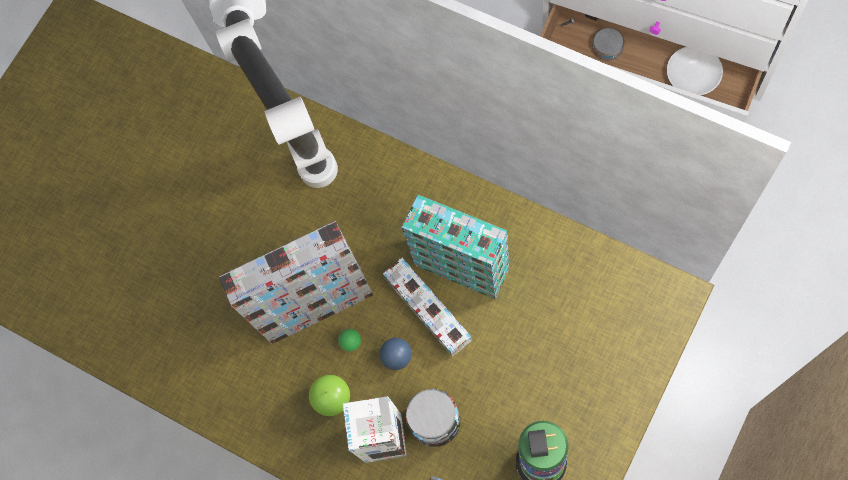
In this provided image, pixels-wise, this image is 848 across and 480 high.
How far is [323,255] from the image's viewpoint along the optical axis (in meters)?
1.70

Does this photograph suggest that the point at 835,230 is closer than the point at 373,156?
No

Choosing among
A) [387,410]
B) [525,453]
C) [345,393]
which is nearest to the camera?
[525,453]

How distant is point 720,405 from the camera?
265.7cm

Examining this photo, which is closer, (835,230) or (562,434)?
(562,434)

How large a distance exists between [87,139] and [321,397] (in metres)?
0.71

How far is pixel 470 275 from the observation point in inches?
73.33

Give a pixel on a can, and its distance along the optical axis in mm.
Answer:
(553, 457), 1605 mm

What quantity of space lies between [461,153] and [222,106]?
76.2 centimetres

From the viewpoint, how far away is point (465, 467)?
1864 mm

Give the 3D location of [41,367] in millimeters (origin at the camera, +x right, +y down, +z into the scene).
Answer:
(-996, 332, 2845)

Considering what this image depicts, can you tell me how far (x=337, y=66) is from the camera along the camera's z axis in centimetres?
257.3

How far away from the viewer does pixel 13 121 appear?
2.14m

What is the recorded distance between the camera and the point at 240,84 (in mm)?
2123

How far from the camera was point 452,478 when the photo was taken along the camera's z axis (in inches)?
73.23

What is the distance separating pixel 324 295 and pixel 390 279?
142 mm

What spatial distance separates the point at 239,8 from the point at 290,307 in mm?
518

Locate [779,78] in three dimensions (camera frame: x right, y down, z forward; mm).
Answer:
(943, -428, 2898)
